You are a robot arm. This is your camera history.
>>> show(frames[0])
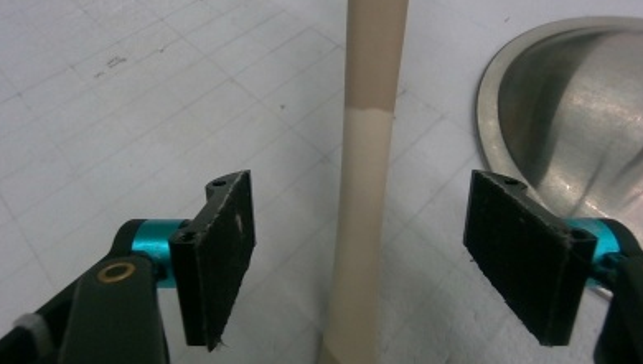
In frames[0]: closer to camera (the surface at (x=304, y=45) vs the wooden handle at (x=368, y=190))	the wooden handle at (x=368, y=190)
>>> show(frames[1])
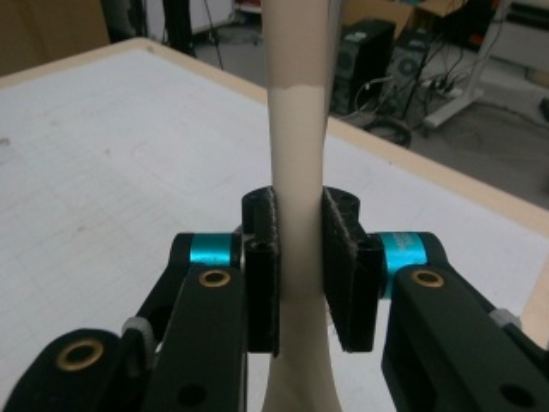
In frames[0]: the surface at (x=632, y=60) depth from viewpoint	15 centimeters
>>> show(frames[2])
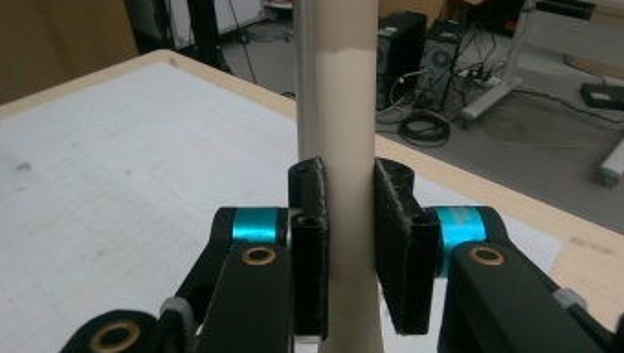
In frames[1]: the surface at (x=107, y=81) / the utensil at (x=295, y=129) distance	68 centimeters
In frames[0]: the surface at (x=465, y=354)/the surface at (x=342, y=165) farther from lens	the surface at (x=342, y=165)
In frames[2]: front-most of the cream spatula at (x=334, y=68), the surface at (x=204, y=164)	the cream spatula at (x=334, y=68)
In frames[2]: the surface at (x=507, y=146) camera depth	169 centimeters
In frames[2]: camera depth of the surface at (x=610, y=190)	146 centimeters
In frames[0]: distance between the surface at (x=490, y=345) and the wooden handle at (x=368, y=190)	6 centimeters
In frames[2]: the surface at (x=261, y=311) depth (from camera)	6 centimeters
